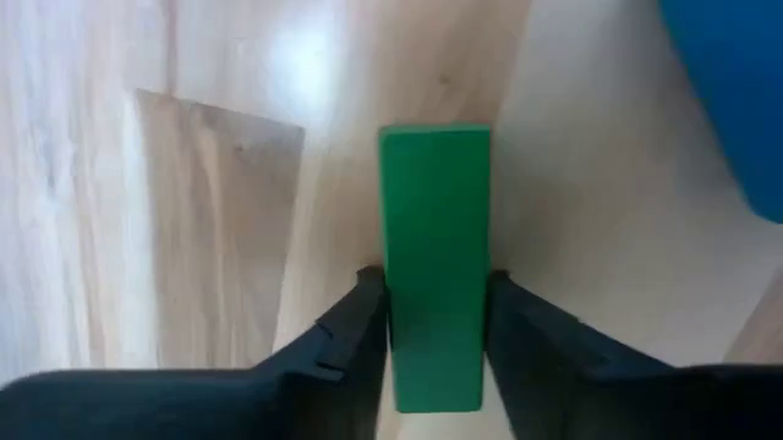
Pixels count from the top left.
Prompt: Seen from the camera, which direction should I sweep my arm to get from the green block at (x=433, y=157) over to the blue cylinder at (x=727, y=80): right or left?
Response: Right

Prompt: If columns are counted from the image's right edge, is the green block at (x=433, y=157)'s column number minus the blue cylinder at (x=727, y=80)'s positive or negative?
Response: Positive

